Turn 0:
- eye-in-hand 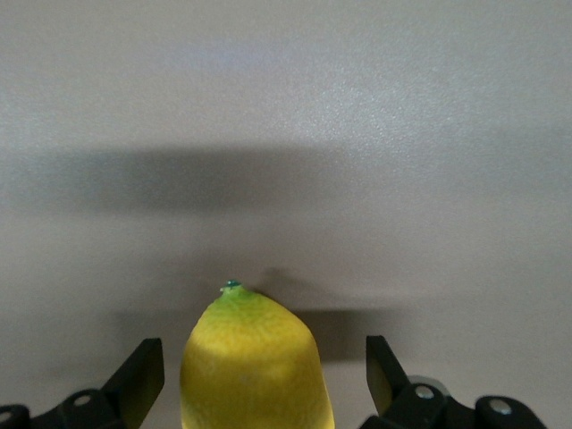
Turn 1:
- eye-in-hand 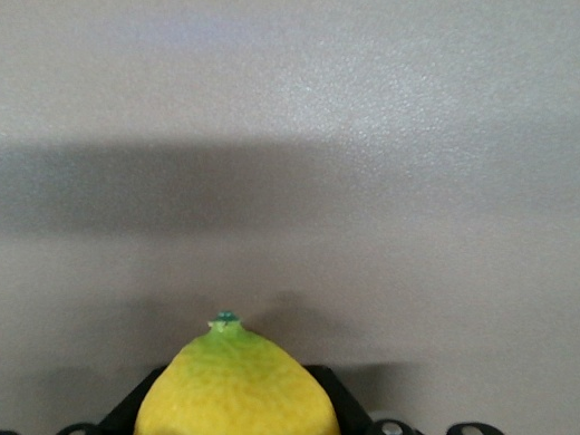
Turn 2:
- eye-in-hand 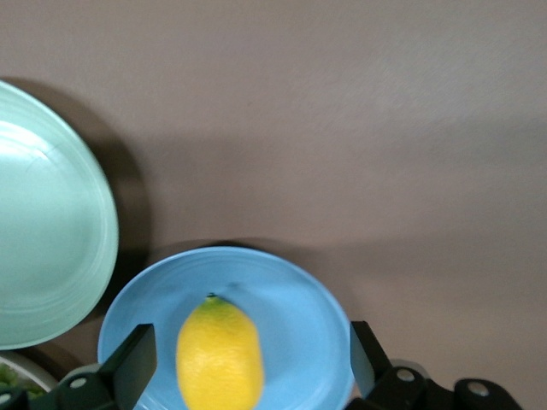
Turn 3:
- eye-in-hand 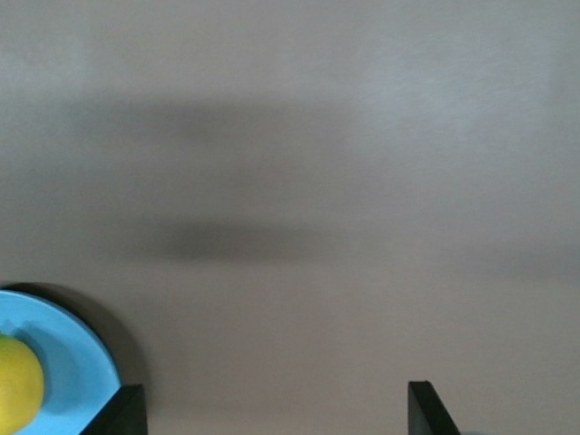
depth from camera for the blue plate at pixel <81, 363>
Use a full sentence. In this image, the depth of the blue plate at pixel <81, 363> is roughly 40.6 cm.
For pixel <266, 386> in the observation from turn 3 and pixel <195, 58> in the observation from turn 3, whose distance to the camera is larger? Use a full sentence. When pixel <266, 386> in the observation from turn 3 and pixel <195, 58> in the observation from turn 3 are compared by camera distance, the farther is pixel <266, 386> in the observation from turn 3.
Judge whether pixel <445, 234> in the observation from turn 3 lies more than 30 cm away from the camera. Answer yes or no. Yes.
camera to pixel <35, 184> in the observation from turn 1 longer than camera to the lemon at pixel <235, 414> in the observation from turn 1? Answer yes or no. Yes.
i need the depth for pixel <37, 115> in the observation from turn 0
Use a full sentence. The range from the camera to pixel <37, 115> in the observation from turn 0 is 15.2 cm.
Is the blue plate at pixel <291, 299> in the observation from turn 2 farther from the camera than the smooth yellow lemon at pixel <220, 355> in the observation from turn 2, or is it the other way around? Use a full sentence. Of the blue plate at pixel <291, 299> in the observation from turn 2 and the smooth yellow lemon at pixel <220, 355> in the observation from turn 2, the one farther from the camera is the blue plate.
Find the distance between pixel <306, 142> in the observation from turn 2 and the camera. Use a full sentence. Along the camera's viewing axis, pixel <306, 142> in the observation from turn 2 is 24.2 cm out.
